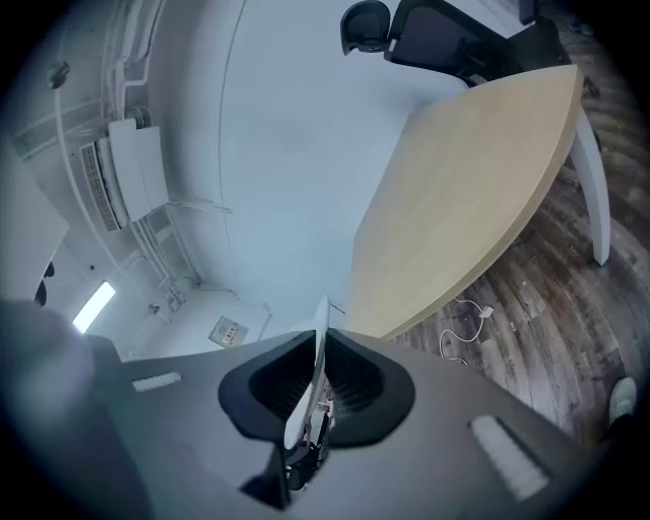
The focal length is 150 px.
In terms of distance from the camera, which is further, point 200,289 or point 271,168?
point 200,289

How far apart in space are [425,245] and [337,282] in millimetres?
1430

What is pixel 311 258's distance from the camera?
1.591 m

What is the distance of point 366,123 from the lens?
0.772m

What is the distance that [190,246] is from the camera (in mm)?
1896

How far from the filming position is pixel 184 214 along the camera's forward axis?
5.051ft

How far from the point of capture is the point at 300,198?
1.206 m

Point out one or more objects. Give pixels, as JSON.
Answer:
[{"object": "table", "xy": [468, 192]}]

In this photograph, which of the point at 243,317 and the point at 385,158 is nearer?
the point at 385,158

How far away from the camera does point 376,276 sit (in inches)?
24.08

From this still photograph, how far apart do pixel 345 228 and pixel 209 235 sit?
1672 mm

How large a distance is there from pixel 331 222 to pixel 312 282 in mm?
844

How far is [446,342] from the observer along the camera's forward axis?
781mm

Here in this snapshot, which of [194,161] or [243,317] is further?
[243,317]

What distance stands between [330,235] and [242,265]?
1310mm

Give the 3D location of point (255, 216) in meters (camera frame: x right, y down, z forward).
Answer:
(-0.665, -0.390, 1.405)

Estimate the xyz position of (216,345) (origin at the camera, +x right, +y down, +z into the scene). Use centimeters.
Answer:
(-166.7, 139.3, 192.1)

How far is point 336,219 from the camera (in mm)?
1258
